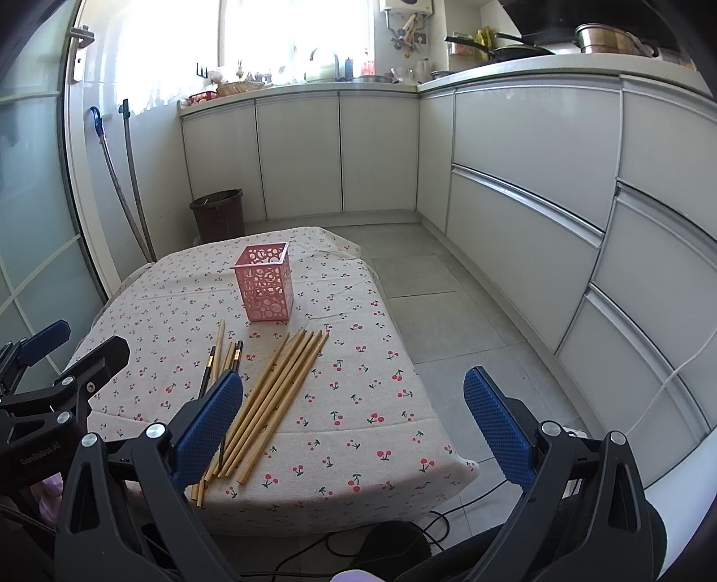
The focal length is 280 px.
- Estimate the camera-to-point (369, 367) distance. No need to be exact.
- roughly 34 cm
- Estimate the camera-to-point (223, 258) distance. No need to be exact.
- roughly 61 cm
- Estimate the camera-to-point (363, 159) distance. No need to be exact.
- roughly 127 cm
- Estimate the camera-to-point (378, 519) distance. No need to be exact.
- roughly 29 cm
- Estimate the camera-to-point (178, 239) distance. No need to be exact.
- roughly 109 cm
